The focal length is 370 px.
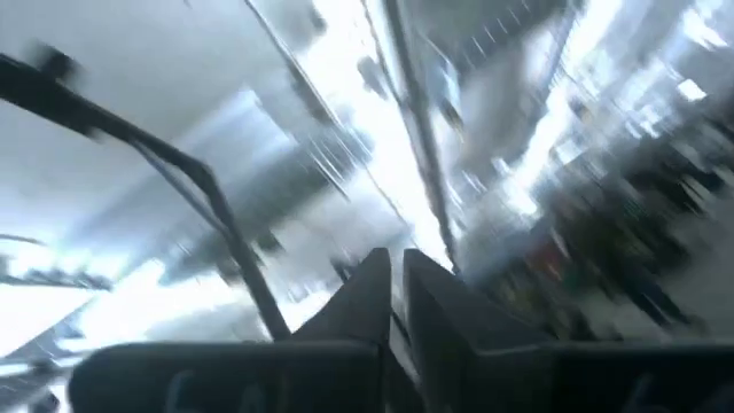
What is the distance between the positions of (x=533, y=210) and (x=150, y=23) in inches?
161.47

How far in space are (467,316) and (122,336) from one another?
346.6 cm

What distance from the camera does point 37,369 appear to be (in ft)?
7.810

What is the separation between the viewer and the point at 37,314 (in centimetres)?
216.1

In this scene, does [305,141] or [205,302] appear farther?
[205,302]

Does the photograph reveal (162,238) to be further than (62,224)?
Yes

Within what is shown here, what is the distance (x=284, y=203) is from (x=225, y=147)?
65.0cm

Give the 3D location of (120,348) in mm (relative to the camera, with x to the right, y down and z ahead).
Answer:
(-24, 14, 35)

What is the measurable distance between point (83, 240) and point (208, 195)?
1.719m

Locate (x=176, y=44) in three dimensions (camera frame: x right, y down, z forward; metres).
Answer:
(-0.827, -0.686, 1.569)

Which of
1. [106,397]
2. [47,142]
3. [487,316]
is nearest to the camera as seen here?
[106,397]

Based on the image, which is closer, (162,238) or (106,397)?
(106,397)

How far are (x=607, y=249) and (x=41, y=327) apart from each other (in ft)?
15.777

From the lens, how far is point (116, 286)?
243.0 cm

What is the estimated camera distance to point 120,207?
2.061 m

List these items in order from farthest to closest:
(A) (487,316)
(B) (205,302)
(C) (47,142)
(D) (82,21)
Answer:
(B) (205,302)
(C) (47,142)
(D) (82,21)
(A) (487,316)

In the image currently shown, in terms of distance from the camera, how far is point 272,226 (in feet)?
8.785

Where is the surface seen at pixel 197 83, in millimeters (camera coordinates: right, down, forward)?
(-814, -575, 1747)

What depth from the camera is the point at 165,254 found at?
2453mm

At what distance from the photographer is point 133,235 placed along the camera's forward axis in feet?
7.305

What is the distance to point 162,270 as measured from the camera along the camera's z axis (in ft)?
8.297

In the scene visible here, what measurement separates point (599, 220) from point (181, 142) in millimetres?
4087

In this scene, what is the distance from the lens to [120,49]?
148.8cm
